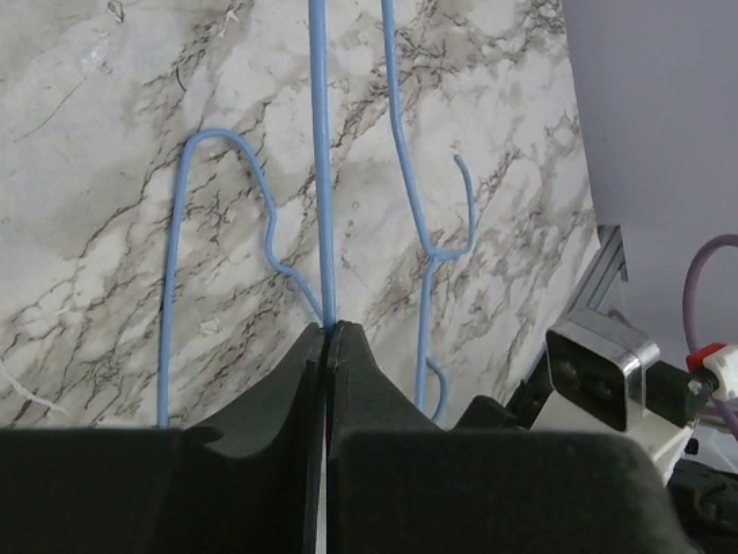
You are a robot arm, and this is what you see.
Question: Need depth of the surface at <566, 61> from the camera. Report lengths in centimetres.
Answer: 55.9

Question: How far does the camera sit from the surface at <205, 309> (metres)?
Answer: 0.257

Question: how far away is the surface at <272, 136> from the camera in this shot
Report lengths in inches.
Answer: 11.0

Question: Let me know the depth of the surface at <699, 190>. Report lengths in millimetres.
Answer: 609

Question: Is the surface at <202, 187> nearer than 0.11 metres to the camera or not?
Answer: Nope.

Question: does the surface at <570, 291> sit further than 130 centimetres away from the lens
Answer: Nope.

